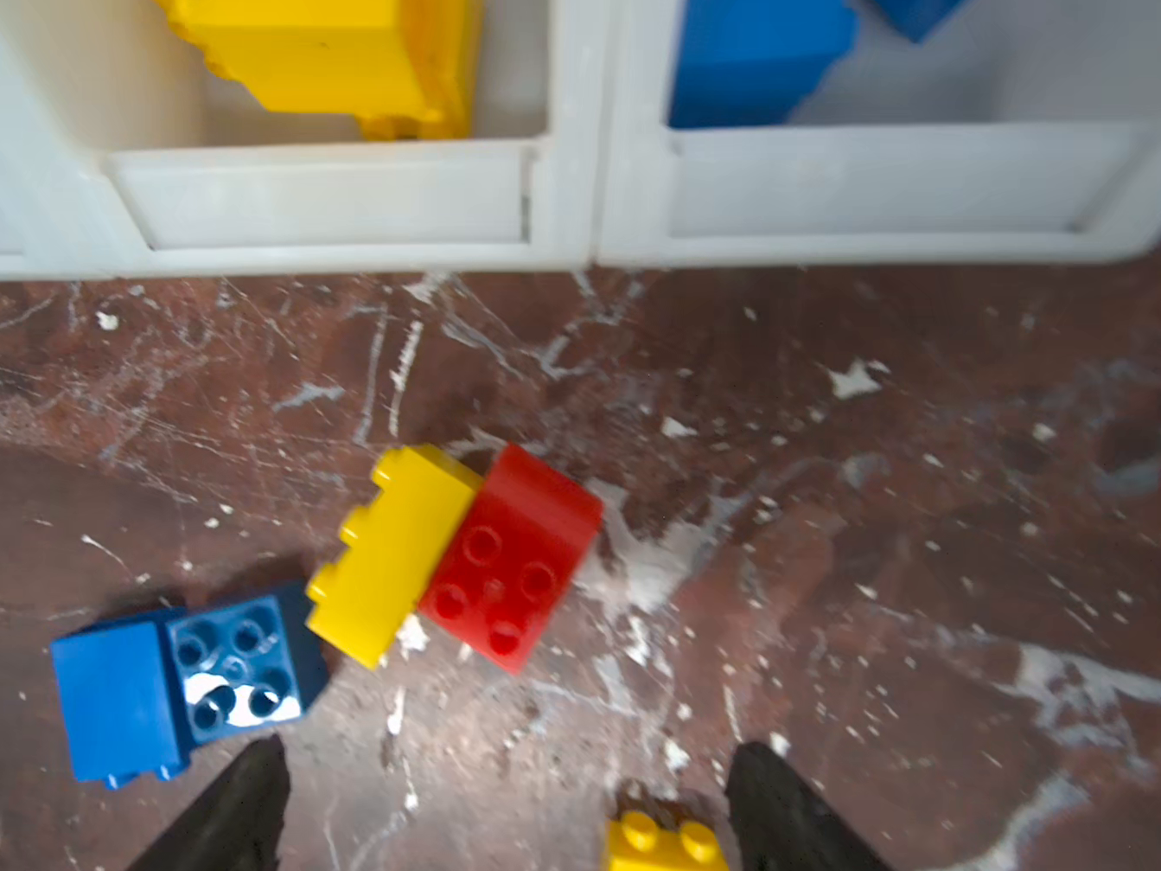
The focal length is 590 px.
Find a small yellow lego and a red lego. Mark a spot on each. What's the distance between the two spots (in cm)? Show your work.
Small yellow lego: at (396, 532), depth ~ 14.1 cm
Red lego: at (523, 540), depth ~ 15.0 cm
Gap in the image plane ~ 3.1 cm
Depth gap = 15.0 - 14.1 = 0.9 cm
Distance = sqrt(gap in the image plane**2 + depth gap**2) = sqrt(3.1**2 + 0.9**2) = 3.2 cm
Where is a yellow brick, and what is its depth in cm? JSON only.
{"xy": [327, 6], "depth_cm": 10.3}
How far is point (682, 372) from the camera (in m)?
0.166
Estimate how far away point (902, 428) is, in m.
0.162
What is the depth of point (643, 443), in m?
0.167
